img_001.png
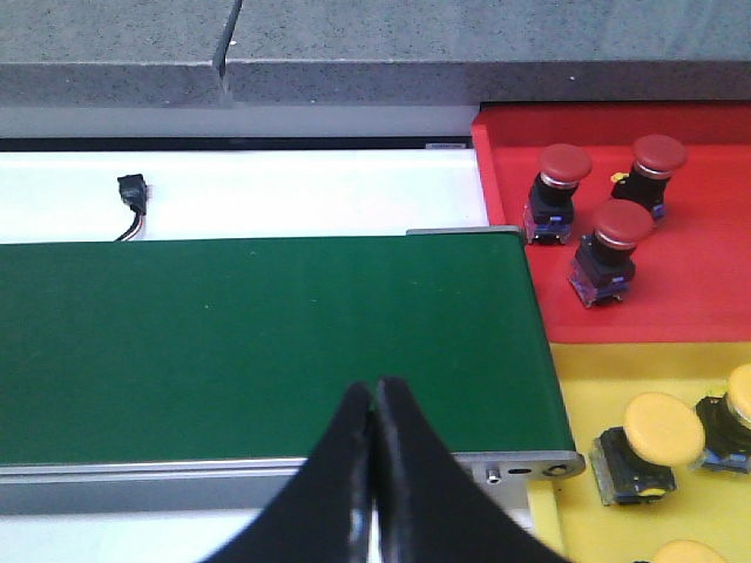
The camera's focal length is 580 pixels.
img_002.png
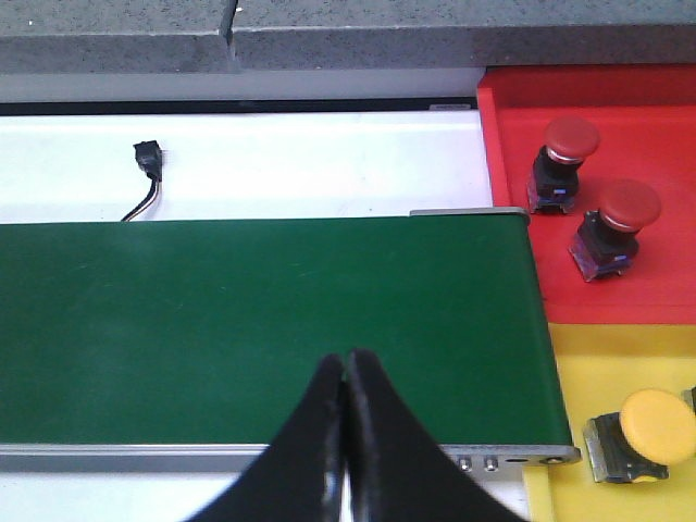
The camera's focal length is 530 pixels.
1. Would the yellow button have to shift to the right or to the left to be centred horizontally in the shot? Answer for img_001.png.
Left.
